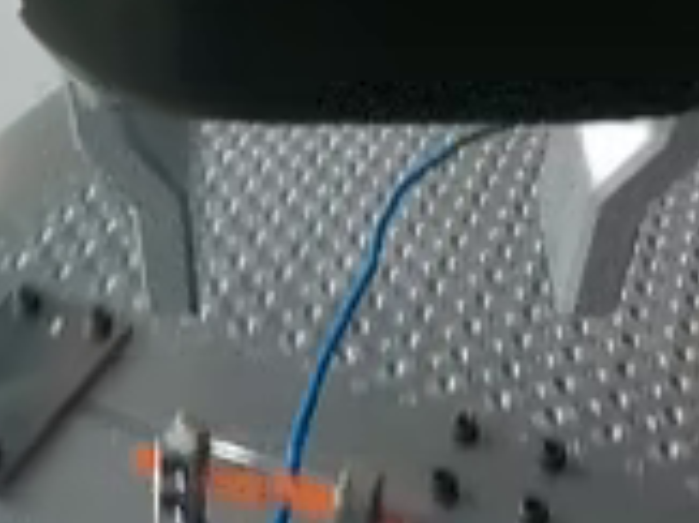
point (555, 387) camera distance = 48.9 cm
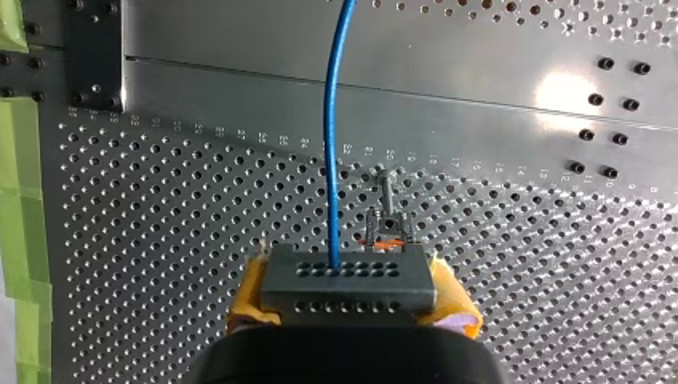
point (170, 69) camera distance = 43.4 cm
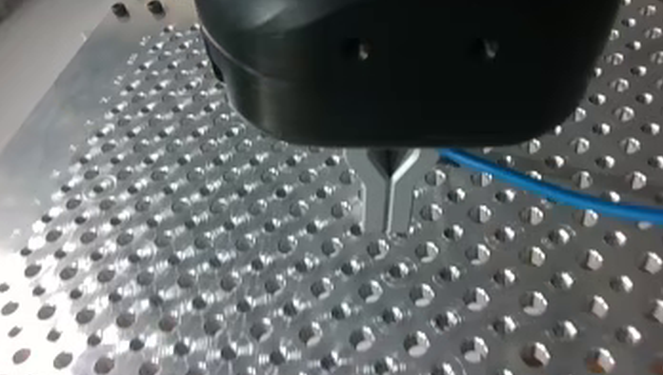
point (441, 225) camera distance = 24.1 cm
